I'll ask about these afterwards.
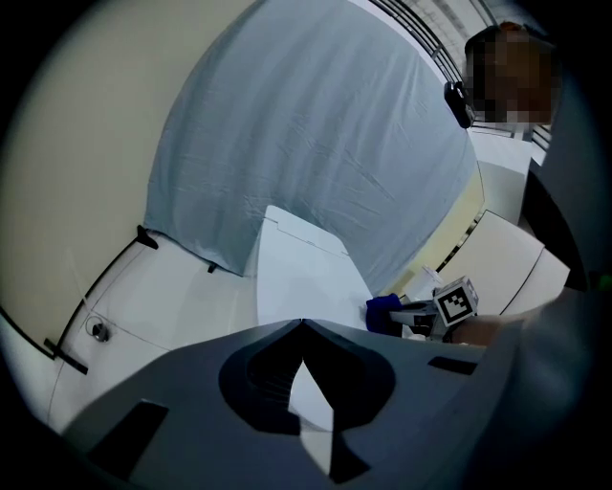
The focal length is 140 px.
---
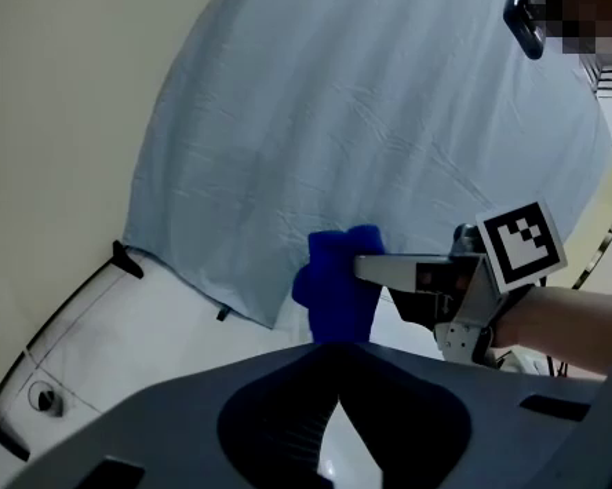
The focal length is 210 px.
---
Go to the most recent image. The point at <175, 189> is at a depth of sixty-six centimetres.
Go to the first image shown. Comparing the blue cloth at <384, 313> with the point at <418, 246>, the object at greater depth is the point at <418, 246>.
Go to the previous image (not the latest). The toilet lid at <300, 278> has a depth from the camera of thirty-three centimetres.
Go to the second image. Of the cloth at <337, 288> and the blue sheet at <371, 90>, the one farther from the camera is the blue sheet.
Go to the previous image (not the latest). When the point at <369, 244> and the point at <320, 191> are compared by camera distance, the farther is the point at <369, 244>.
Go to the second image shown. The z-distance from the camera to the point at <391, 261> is nineteen centimetres.
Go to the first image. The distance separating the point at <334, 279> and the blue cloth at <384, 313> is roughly seventeen centimetres.
